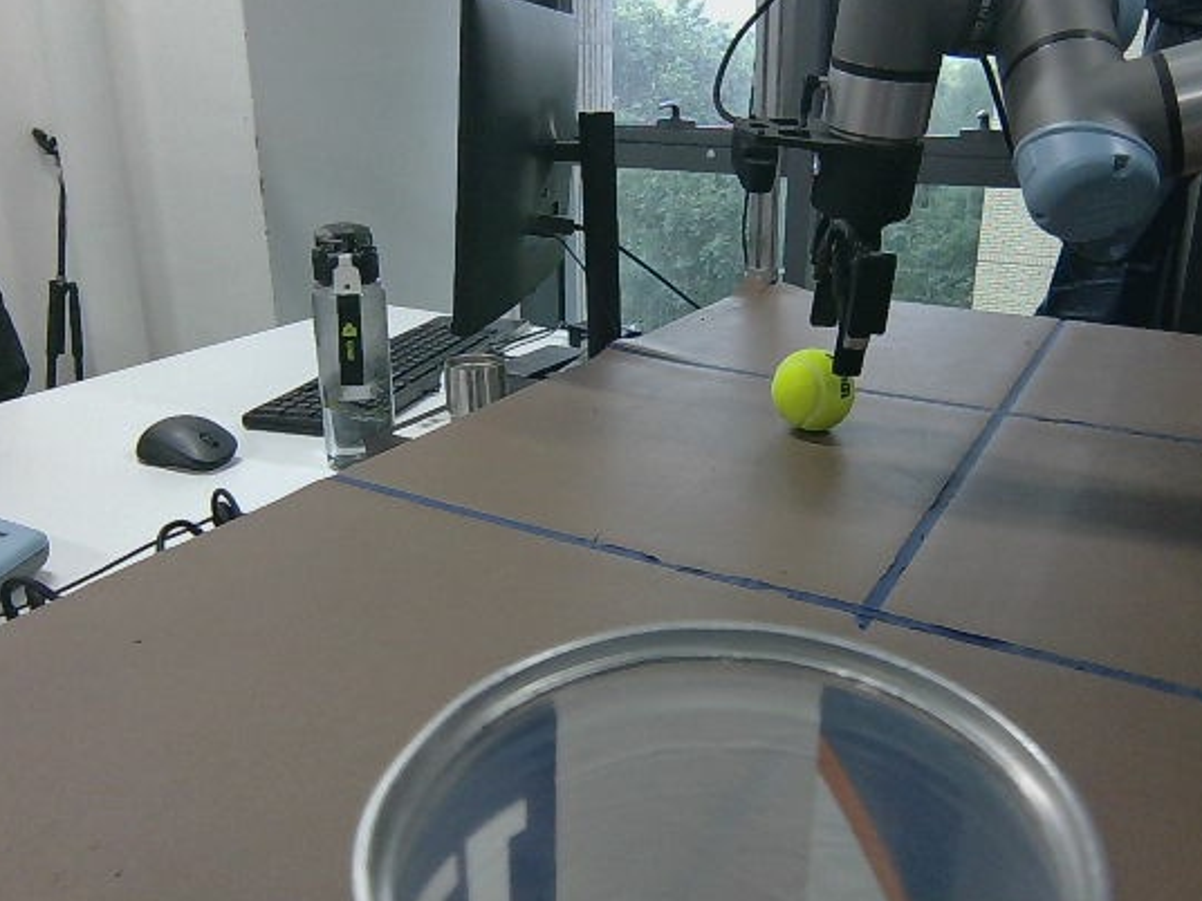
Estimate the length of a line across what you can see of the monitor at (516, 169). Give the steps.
Real size ≈ 31.5 cm
Edge pixels: (513, 307), (520, 0)
Size in the image = √((520 - 513)² + (307 - 0)²) = 307 px
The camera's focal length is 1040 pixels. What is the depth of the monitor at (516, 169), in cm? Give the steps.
Depth = focal length × real size / size in the image = 1040 × 31.5 / 307 = 106.7 cm
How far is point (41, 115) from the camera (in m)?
2.410
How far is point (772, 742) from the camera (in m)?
0.467
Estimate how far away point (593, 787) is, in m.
0.436
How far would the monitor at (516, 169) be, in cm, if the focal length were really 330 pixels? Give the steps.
Depth = focal length × real size / size in the image = 330 × 31.5 / 307 = 33.9 cm
